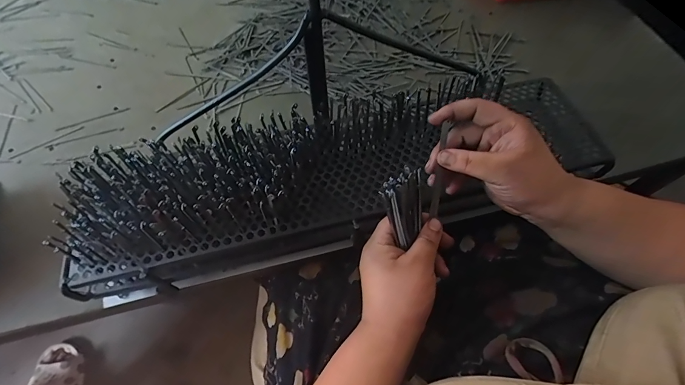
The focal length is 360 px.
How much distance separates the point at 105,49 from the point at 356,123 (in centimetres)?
51.0

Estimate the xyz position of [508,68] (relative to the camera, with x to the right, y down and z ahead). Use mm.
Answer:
(293, -218, 626)

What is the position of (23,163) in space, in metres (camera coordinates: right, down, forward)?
(-0.455, -0.041, 0.508)

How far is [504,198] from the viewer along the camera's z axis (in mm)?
326

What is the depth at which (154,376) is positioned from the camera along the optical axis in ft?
2.853

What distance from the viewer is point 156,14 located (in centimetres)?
68.2

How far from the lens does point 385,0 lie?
0.662 metres

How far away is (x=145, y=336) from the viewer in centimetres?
89.2

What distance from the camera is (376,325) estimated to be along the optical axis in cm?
29.7

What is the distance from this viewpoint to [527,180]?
31.3 centimetres

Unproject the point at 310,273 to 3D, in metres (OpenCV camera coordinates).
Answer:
(-0.044, 0.109, 0.478)

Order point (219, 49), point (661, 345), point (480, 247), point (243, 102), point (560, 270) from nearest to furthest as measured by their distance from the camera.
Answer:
point (661, 345) → point (560, 270) → point (480, 247) → point (243, 102) → point (219, 49)

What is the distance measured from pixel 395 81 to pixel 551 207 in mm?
347

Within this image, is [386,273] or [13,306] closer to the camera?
[386,273]

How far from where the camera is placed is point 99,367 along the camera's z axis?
2.781ft

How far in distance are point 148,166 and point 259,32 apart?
0.382 meters

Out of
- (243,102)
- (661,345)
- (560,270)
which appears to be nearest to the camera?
(661,345)

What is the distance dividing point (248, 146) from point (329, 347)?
23.9 centimetres

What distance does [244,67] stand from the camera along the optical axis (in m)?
0.602

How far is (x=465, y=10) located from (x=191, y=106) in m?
0.528

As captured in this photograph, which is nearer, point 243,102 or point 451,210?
point 451,210

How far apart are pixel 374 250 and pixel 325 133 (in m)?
0.173

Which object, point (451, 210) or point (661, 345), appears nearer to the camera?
point (661, 345)
